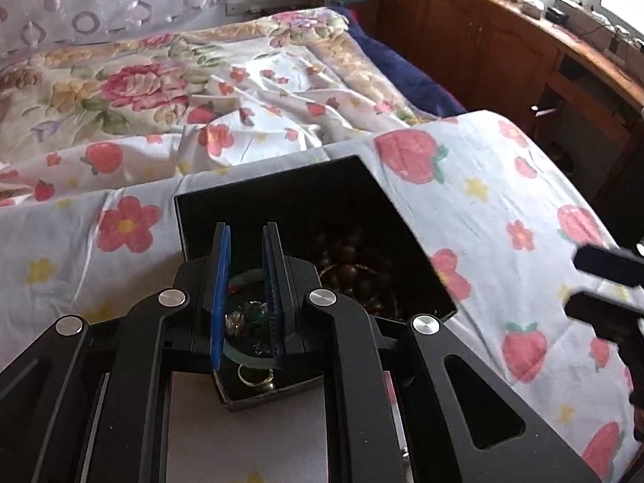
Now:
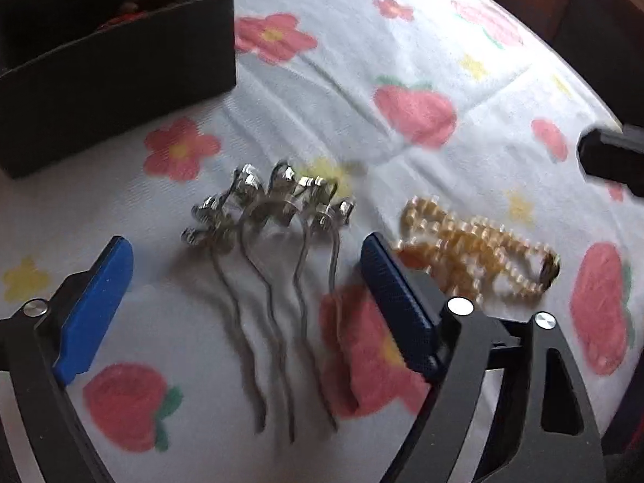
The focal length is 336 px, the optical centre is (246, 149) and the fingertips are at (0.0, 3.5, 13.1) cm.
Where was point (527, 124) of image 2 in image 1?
[587, 345]
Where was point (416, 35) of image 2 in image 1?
[534, 269]
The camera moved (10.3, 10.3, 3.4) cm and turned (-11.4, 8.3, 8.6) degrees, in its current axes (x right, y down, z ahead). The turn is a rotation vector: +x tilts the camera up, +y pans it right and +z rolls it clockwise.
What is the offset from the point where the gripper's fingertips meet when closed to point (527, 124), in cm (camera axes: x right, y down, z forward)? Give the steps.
Same point in image 1: (587, 345)
Lens distortion: too large to triangulate
Depth ≈ 15.6 cm
Right of the camera ≈ 17.7 cm
Down from the camera ≈ -1.6 cm
Offset = (right, down, depth) - fingertips = (17.7, -1.6, 15.6) - (0.0, 3.5, 13.1) = (17.7, -5.1, 2.5) cm
Between the fingers? no
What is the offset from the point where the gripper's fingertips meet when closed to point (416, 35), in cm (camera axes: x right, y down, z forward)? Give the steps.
Same point in image 1: (534, 269)
Lens distortion: too large to triangulate
Depth ≈ 20.5 cm
Right of the camera ≈ 12.0 cm
Down from the camera ≈ -8.1 cm
Offset = (right, down, depth) - fingertips = (12.0, -8.1, 20.5) - (0.0, 3.5, 13.1) = (12.0, -11.6, 7.4) cm
Between the fingers? no
